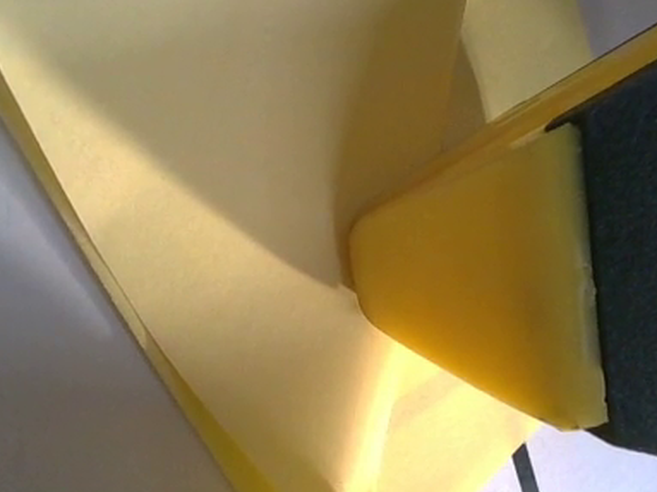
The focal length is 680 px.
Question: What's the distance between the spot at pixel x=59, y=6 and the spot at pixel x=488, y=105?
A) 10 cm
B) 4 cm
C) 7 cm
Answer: C) 7 cm

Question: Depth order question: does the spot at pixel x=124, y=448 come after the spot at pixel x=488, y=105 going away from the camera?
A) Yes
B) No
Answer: B) No

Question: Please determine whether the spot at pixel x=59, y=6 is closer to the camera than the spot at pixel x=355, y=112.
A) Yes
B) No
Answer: A) Yes

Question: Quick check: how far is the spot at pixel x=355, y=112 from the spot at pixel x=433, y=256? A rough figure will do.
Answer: 3 cm

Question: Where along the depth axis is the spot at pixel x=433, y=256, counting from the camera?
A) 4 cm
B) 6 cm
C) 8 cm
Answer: C) 8 cm

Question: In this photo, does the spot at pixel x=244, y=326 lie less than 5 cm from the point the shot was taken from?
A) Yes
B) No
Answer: B) No

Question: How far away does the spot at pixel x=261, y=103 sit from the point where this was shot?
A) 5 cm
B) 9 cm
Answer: B) 9 cm

